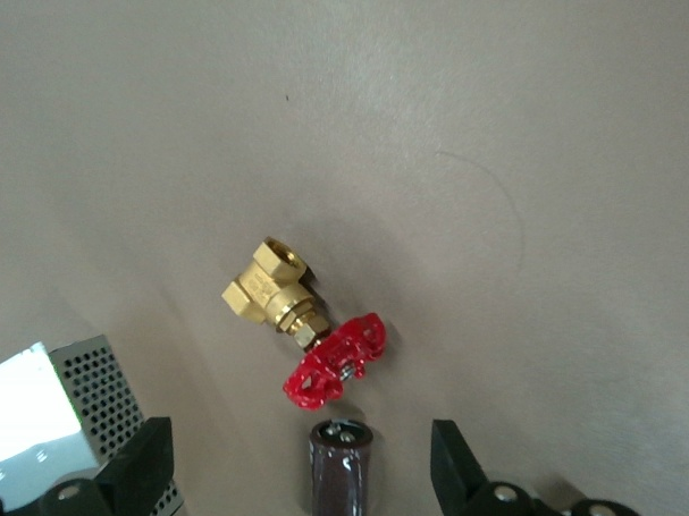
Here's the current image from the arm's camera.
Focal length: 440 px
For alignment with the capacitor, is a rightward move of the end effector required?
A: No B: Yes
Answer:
B
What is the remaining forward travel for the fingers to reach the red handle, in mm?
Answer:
7 millimetres.
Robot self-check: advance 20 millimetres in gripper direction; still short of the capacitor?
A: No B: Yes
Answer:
B
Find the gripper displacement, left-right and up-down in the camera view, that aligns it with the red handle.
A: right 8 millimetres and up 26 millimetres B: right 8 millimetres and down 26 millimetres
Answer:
A
